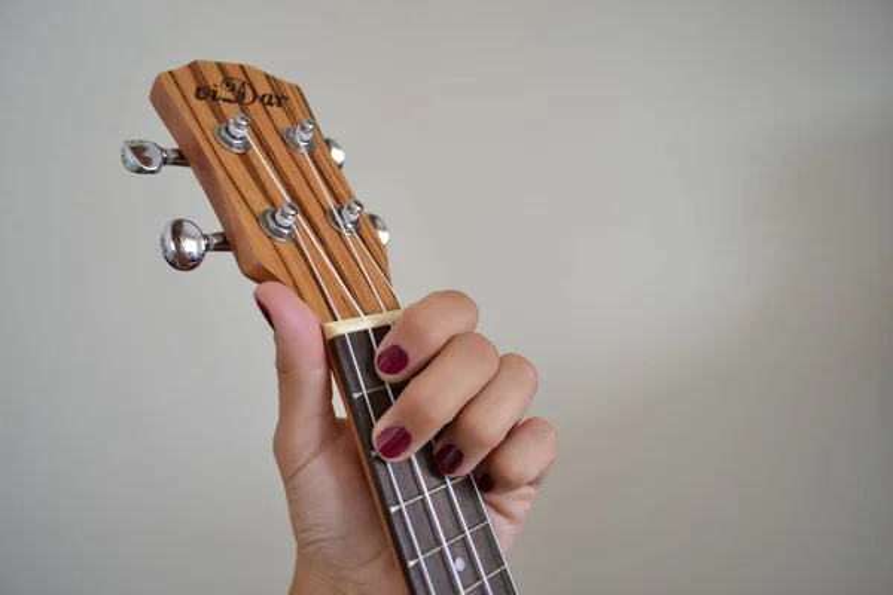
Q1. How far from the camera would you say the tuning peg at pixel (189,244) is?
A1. ~11.6 in

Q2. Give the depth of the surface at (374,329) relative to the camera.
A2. ~12.7 in

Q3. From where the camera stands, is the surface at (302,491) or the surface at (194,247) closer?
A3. the surface at (194,247)

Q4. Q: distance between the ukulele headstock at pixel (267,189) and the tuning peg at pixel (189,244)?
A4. ~1.7 in

